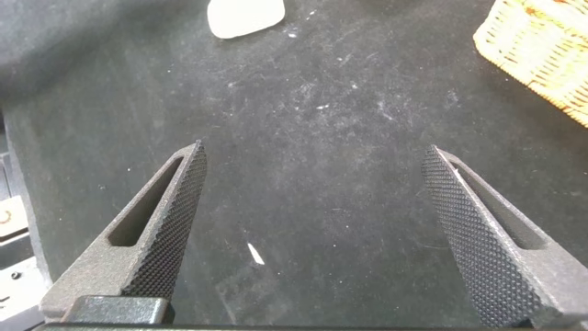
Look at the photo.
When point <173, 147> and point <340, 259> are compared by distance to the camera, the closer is point <340, 259>.
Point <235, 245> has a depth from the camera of 26.2 centimeters.
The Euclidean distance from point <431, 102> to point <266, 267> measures 20.5 centimeters.
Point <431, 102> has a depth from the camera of 26.8 centimeters.
